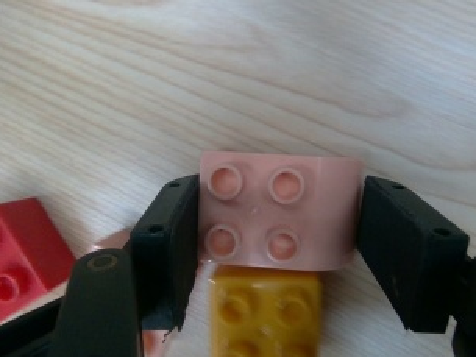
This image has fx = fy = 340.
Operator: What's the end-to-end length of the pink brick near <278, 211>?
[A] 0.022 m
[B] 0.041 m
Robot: B
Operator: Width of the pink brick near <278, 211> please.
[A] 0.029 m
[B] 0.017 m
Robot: A
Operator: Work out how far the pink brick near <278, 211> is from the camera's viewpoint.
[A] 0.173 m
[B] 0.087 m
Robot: B
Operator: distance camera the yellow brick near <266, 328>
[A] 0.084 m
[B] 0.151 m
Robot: A
